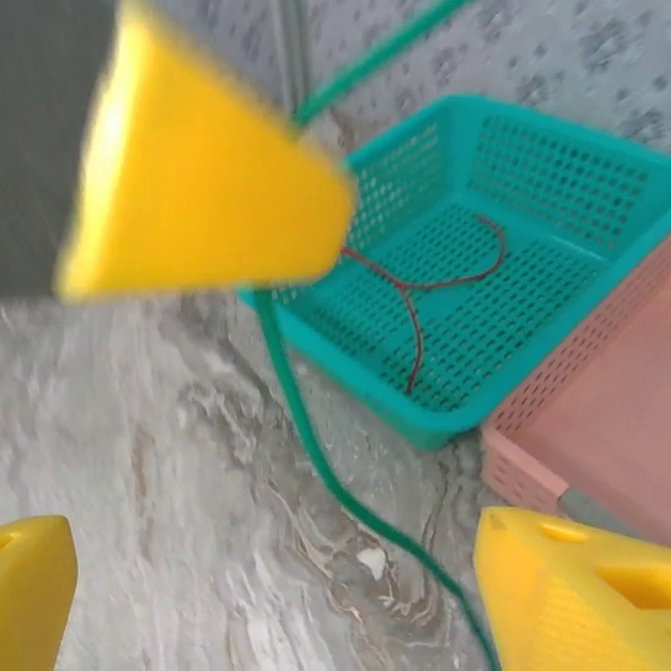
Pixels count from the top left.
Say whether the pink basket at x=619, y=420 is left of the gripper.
No.
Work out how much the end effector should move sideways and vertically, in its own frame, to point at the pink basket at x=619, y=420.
27.2 cm to the right, 18.1 cm down.
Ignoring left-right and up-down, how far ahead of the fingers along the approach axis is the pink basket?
29.0 cm.
